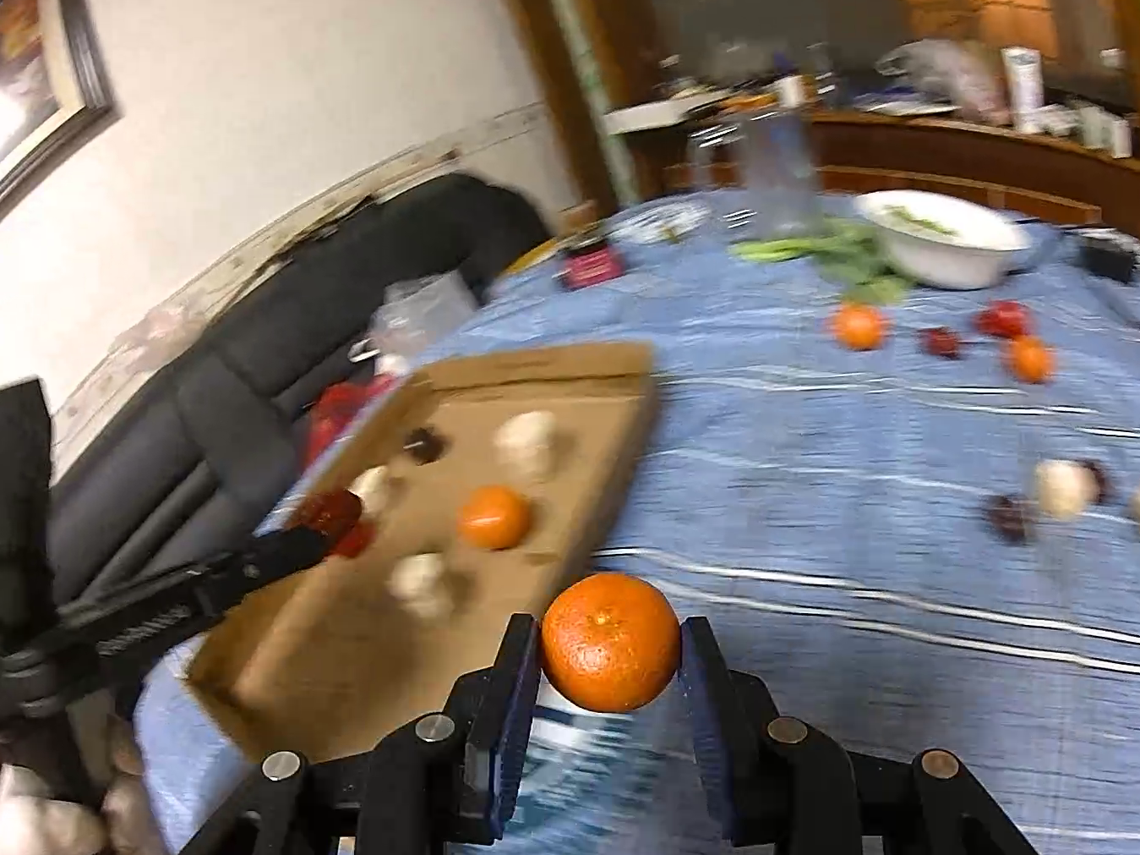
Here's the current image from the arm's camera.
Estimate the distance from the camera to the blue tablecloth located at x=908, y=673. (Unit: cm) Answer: It's about 16.4 cm away.
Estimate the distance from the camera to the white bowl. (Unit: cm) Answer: It's about 28.7 cm away.
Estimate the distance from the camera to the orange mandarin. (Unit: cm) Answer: It's about 10.6 cm away.
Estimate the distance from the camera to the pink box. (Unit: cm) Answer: It's about 47.5 cm away.
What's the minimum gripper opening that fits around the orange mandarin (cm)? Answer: Somewhere near 3.1 cm.
